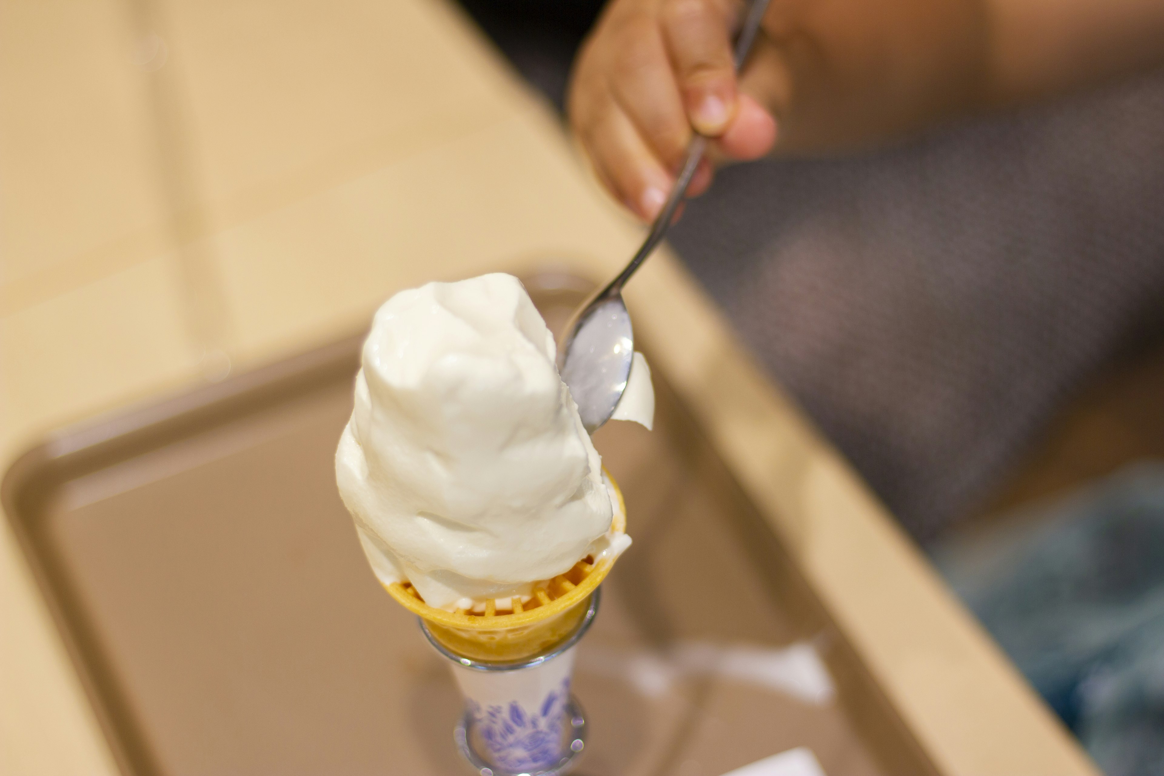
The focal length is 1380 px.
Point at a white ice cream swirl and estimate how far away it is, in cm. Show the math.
Pixel: (470, 448)
Edges: (436, 283), (501, 597)
Apparent size = √((501 − 436)² + (597 − 283)²) = 321 px
Physical size ≈ 7.8 cm
Distance = focal length × physical size ÷ apparent size = 1380 × 7.8 ÷ 321 = 33.5 cm
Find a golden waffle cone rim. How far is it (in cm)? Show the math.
Pixel: (517, 618)
Edges: (426, 620), (615, 557)
Apparent size = √((615 − 426)² + (620 − 557)²) = 199 px
Physical size ≈ 5.1 cm
Distance = focal length × physical size ÷ apparent size = 1380 × 5.1 ÷ 199 = 35.4 cm
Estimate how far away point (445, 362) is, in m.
0.32
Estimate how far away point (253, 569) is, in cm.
49.0
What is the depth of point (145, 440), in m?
0.52
